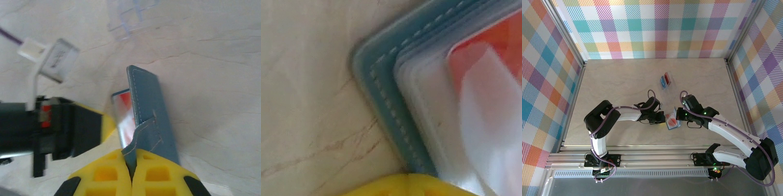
Tell me how far it is between point 275,84 and point 434,44.
A) 32mm
B) 16mm
-> A
So how far away from us is point 366,167 in this picture?
A) 21mm
B) 180mm
C) 42mm
D) 87mm
-> D
what is distance of point 304,94 to the camera
A) 129mm
B) 71mm
C) 39mm
-> B
